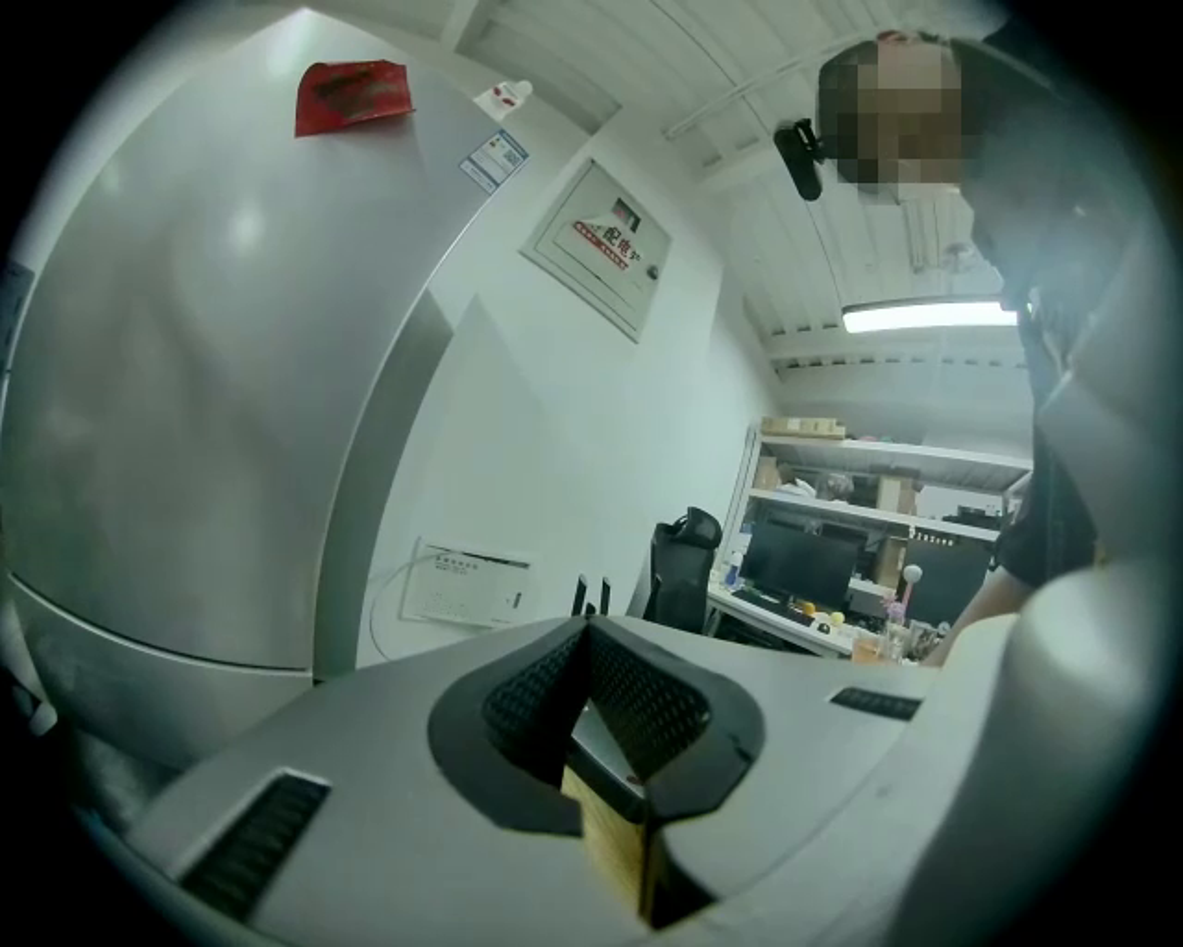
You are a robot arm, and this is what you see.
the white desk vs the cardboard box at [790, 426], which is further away the cardboard box
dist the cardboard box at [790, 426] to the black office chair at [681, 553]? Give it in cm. about 133.9 cm
